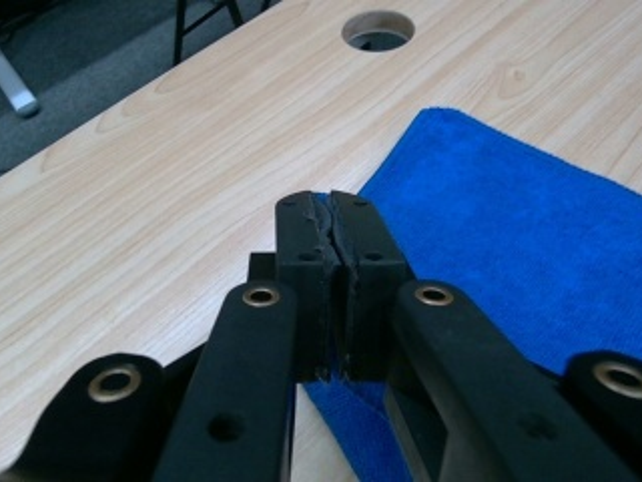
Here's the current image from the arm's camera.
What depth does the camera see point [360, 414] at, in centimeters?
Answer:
That's 16.9 centimeters.
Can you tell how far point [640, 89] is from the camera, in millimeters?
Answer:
Roughly 259 millimeters from the viewpoint.
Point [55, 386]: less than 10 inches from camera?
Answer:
Yes
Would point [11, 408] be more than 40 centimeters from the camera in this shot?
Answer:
No
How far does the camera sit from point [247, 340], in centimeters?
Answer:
Roughly 6.6 centimeters from the viewpoint.
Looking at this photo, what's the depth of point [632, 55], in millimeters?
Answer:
I'd estimate 275 millimeters.
